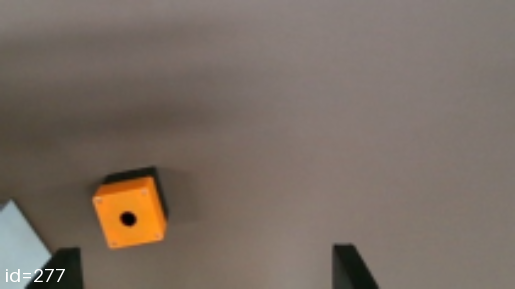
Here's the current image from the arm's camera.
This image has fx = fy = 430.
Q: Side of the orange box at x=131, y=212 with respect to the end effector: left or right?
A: Left.
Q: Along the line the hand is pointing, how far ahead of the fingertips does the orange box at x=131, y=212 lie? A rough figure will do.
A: 36 cm.
